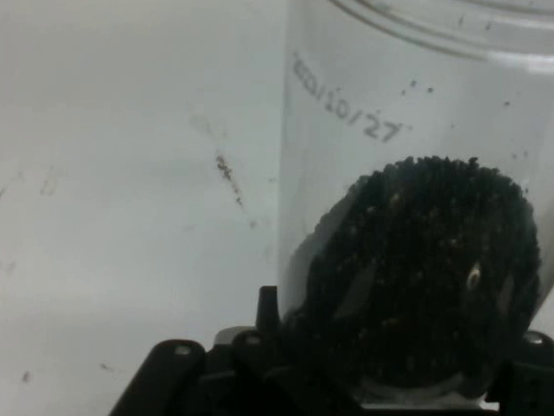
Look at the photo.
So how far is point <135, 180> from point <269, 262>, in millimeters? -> Around 86 millimeters.
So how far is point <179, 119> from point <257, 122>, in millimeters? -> Around 44 millimeters.
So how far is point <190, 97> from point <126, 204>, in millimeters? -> Around 84 millimeters.
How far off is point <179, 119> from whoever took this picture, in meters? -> Around 0.328 meters.
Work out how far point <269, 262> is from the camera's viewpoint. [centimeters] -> Around 26.3 centimeters.
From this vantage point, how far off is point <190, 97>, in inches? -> Around 13.3 inches.
